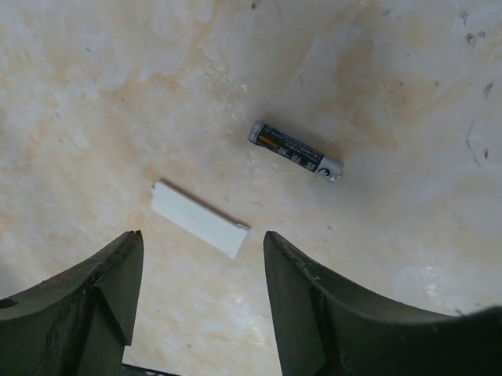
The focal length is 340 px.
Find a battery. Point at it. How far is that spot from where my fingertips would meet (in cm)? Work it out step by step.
Where the fingertips would meet: at (201, 237), depth ≈ 14.9 cm
Battery: at (267, 137), depth ≈ 14.5 cm
Ahead = object depth − fingertip depth = 14.5 − 14.9 = -0.4 cm
Right of the fingertips ≈ 2.8 cm
Down from the fingertips ≈ -4.3 cm
Straight-line distance = √(ahead² + right² + down²) = √((-0.4)² + 2.8² + (-4.3)²) = 5.1 cm
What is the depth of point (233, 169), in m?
0.174
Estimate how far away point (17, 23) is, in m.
0.191
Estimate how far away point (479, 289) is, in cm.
14.7
